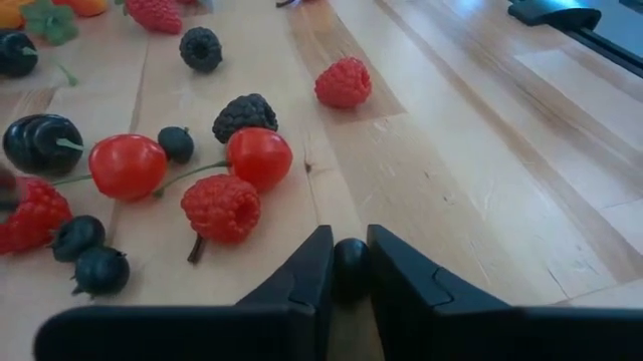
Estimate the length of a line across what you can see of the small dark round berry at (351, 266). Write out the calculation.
Real size ≈ 2.0 cm
Endpoints: (351, 238), (351, 303)
Apparent size = 303 − 238 = 65 px
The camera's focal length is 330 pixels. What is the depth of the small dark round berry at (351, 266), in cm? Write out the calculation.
Depth = focal length × real size ÷ apparent size = 330 × 2.0 ÷ 65 = 10.2 cm
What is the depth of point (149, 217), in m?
0.120
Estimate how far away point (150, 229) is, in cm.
11.7
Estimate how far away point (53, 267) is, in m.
0.107
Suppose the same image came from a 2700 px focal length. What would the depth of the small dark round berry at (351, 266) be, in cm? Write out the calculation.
Depth = focal length × real size ÷ apparent size = 2700 × 2.0 ÷ 65 = 83.1 cm
